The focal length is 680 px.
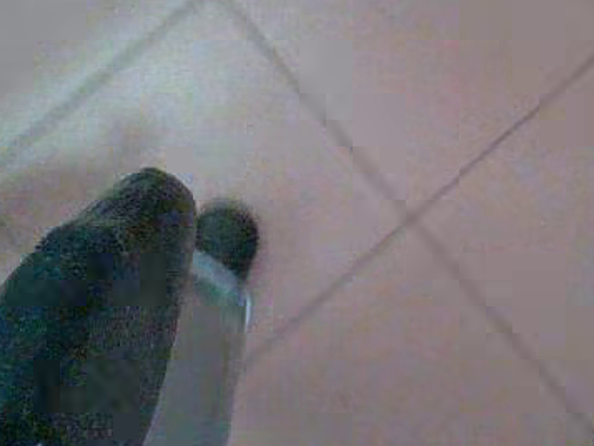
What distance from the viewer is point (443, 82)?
63.0 centimetres

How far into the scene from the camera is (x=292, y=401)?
0.669 meters

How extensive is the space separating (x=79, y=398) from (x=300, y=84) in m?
0.582

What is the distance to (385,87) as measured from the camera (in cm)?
63.0

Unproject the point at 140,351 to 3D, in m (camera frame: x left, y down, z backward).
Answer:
(0.019, 0.015, -0.084)

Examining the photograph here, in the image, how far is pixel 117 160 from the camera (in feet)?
2.099

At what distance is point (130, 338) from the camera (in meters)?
0.079

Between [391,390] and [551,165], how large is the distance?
27.1 cm

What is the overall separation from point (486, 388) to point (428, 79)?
31.1 cm

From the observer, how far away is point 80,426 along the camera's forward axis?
0.067 m

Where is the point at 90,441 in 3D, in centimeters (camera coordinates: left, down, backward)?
(2.0, 2.2, -7.0)

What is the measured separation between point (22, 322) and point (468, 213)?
61.6cm

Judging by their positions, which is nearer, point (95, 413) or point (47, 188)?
point (95, 413)

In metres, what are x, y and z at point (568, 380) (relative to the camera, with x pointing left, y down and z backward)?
(-0.270, 0.156, -0.661)

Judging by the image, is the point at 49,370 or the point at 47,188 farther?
the point at 47,188

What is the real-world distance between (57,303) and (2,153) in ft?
2.047

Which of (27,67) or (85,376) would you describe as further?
(27,67)

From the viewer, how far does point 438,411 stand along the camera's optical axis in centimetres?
66.9

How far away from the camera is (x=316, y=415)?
0.670 m

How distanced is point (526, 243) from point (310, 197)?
0.219 metres

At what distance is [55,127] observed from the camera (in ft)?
2.083
